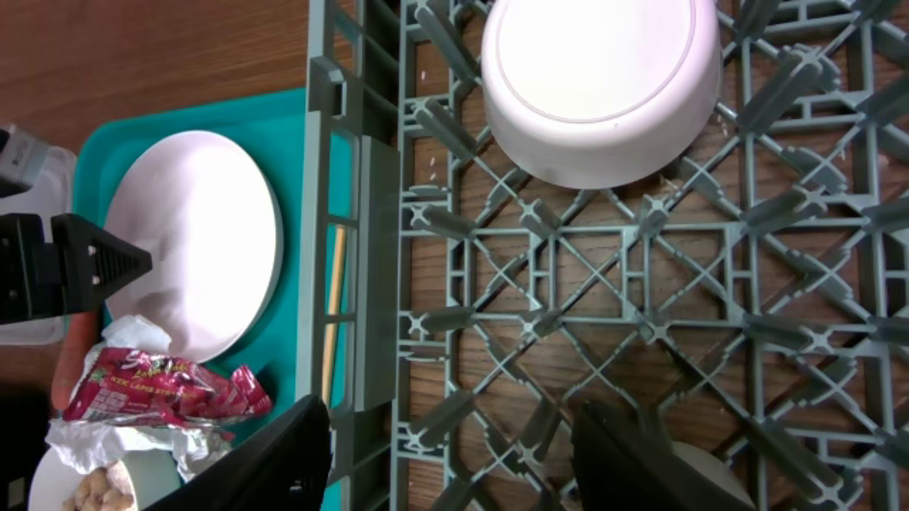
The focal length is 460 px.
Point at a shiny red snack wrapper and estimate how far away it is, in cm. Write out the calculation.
Position in the image: (144, 389)
Opposite edges: (79, 385), (264, 389)
Span in the image = sqrt((264 - 79)**2 + (389 - 385)**2) = 185 px
Real span ~ 12.5 cm
Distance = focal length * real span / span in the image = 460 * 12.5 / 185 = 31.1 cm
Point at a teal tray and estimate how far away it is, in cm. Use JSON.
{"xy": [260, 121], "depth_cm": 37.0}
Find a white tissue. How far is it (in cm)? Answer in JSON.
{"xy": [93, 444], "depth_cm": 30.9}
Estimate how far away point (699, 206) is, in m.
0.251
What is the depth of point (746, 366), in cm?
24.0
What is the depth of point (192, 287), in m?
0.377
